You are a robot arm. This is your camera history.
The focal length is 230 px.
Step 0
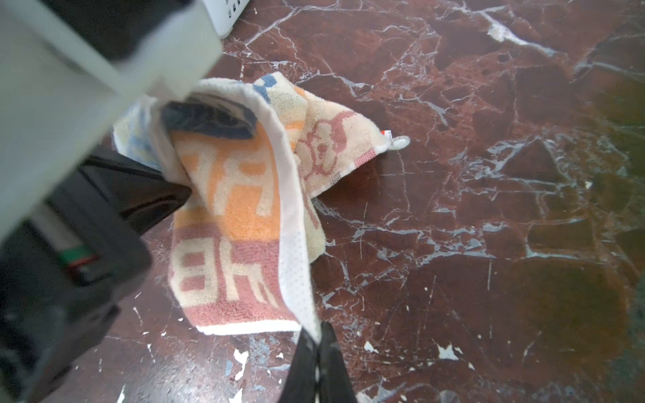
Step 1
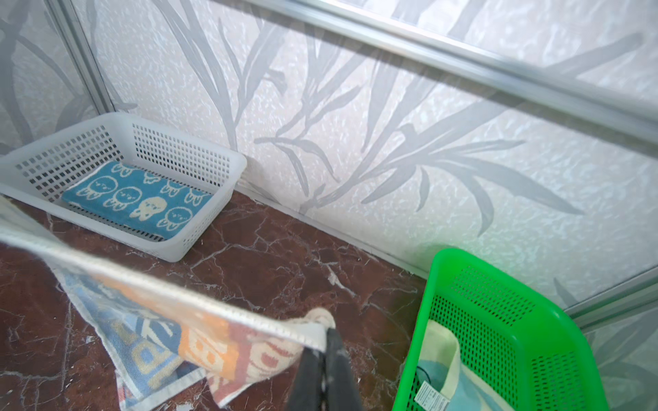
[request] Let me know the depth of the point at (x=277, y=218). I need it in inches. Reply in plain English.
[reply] Somewhere near 22.1 in.
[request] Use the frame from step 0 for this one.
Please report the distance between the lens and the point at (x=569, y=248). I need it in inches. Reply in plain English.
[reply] The camera is 6.4 in from the point at (x=569, y=248).
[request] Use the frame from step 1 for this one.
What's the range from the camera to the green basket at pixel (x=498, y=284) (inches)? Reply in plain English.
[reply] It's roughly 17.7 in from the lens.
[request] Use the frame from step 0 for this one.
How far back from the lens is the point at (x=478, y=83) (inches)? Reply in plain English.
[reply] About 8.6 in from the camera.
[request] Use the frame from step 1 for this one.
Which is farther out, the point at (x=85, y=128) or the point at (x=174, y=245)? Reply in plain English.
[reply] Probably the point at (x=85, y=128).
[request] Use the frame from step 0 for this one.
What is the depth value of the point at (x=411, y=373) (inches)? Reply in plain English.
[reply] Depth: 5.8 in.
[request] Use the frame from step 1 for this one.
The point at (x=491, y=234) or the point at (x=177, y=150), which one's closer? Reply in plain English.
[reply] The point at (x=491, y=234), it seems.
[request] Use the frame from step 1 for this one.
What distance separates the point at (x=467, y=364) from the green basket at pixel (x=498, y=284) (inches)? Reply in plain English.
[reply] Around 6.0 in.
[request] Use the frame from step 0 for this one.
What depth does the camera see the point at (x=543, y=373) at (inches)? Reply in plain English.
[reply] 5.5 in from the camera.
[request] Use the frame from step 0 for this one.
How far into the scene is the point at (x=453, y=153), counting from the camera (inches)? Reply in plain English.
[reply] It's about 7.7 in away.
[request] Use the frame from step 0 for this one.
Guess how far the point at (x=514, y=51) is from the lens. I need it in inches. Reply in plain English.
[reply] Approximately 8.9 in.
